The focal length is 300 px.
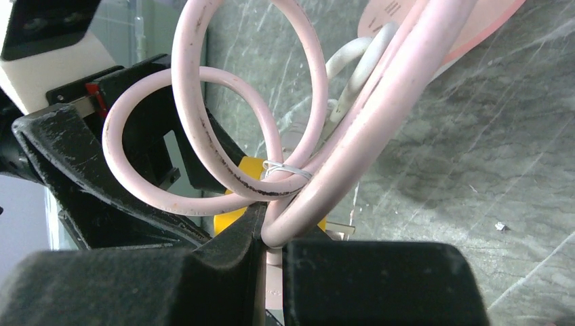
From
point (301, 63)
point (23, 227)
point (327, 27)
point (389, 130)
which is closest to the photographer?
point (389, 130)

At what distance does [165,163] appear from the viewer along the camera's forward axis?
21.8 cm

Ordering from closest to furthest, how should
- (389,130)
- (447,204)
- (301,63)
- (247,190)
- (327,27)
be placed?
1. (389,130)
2. (247,190)
3. (447,204)
4. (327,27)
5. (301,63)

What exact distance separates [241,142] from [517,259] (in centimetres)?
33.8

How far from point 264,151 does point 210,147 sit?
29.9 cm

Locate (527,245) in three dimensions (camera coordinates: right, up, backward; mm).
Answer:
(149, -53, -184)

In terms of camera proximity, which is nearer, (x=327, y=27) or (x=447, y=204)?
(x=447, y=204)

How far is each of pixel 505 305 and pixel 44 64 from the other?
30.4 centimetres

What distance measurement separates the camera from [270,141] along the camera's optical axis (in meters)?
0.131

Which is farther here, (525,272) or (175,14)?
(175,14)

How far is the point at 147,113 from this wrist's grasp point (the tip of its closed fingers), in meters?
0.104

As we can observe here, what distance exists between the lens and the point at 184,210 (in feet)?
0.359

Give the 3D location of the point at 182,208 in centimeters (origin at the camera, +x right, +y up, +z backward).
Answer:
(-4.1, -1.7, -10.9)

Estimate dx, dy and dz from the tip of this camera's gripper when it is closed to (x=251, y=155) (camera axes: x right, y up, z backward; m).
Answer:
(-0.051, 0.028, -0.258)

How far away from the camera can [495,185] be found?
0.643 feet

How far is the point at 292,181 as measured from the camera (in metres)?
0.115

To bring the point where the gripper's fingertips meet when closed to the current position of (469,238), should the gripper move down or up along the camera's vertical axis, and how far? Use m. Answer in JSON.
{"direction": "down", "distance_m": 0.037}

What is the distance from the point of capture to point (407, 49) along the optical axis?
2.45 inches

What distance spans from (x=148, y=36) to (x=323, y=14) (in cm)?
25.6

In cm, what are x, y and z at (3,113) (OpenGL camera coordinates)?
(-17.8, 3.0, -17.9)

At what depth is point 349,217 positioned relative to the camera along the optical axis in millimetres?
289

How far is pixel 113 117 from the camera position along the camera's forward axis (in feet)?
0.385

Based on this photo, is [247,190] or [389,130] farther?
[247,190]

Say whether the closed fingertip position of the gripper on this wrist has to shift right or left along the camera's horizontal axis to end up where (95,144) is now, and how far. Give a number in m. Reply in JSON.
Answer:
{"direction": "left", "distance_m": 0.087}

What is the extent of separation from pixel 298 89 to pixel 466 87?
174 mm

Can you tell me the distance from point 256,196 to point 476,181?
6.80 inches

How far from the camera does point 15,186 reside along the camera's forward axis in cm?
52.4
